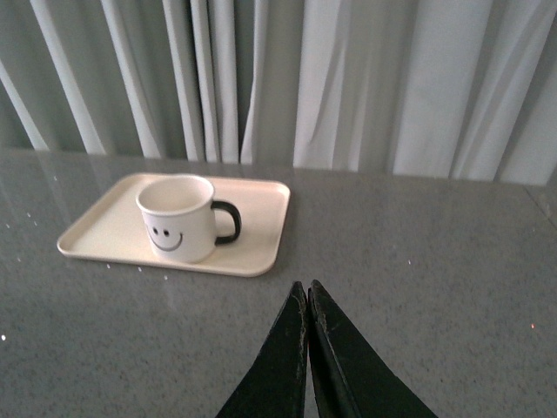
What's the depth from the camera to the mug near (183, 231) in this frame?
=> 41 cm.
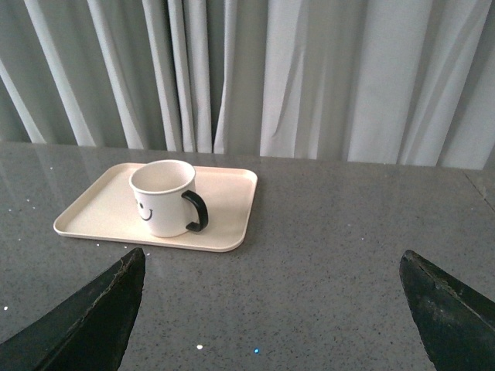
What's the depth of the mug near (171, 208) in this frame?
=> 42 cm.
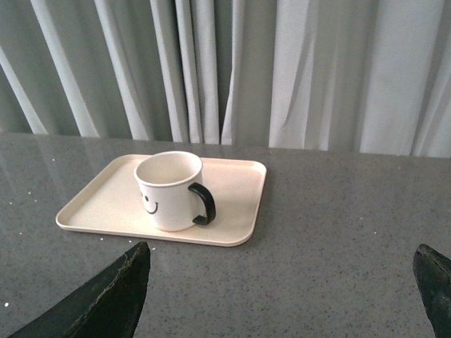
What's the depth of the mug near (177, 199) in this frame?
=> 42 cm.
